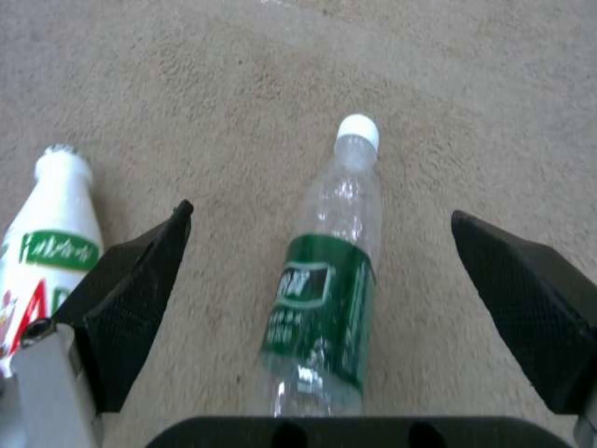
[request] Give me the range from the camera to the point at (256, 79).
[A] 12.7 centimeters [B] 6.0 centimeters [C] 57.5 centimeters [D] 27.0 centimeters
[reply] [D] 27.0 centimeters
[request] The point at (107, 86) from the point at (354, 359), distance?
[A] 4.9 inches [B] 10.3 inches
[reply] [B] 10.3 inches
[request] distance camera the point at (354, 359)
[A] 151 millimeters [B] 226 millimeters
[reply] [A] 151 millimeters
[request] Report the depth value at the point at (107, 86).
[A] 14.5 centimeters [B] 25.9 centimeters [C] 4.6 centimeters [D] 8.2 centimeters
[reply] [B] 25.9 centimeters
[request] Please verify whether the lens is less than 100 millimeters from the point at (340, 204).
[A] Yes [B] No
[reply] [B] No
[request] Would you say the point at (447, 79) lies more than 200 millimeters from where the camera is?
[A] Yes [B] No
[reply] [A] Yes
